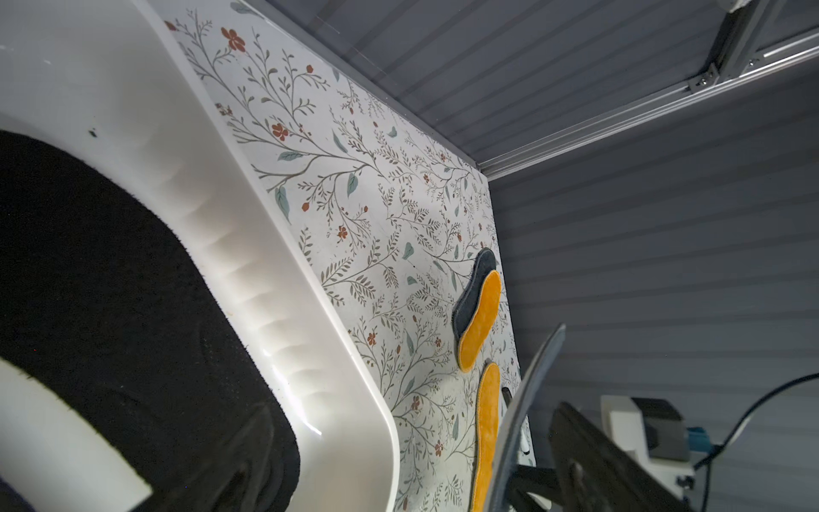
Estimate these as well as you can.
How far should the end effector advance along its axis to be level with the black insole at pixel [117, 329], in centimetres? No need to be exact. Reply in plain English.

The remaining forward travel before the fingers are even with the black insole at pixel [117, 329] is 5 cm.

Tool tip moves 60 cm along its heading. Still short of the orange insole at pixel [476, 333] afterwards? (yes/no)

no

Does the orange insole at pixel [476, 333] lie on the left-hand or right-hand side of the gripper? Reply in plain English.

With the gripper as reference, the orange insole at pixel [476, 333] sits to the right.

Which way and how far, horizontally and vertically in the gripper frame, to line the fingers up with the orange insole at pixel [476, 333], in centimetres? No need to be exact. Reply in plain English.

To line the gripper up with the orange insole at pixel [476, 333] in its own frame, it should move 12 cm to the right and 25 cm down.

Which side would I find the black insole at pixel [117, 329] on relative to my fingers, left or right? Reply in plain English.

To line up with the black insole at pixel [117, 329], the gripper must shift left.

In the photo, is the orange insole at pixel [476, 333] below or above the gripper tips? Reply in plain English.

The orange insole at pixel [476, 333] appears above the gripper tips in the photo.

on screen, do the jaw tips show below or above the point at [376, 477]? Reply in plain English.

In the image, the jaw tips are above the point at [376, 477].

